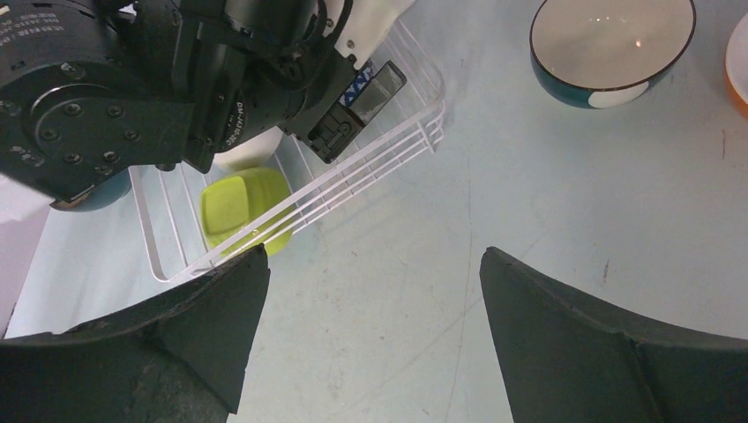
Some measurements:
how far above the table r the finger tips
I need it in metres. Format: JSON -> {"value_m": 0.228}
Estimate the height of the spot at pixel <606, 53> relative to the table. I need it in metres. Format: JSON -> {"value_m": 0.018}
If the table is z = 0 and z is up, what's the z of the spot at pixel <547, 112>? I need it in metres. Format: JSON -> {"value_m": 0.000}
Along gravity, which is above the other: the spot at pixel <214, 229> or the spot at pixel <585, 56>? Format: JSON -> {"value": "spot at pixel <214, 229>"}
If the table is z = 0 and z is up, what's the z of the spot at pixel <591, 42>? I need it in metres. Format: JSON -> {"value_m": 0.021}
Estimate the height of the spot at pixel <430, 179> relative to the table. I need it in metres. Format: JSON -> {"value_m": 0.000}
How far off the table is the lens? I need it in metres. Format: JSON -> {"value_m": 0.367}
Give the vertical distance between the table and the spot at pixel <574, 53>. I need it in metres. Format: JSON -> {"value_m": 0.020}
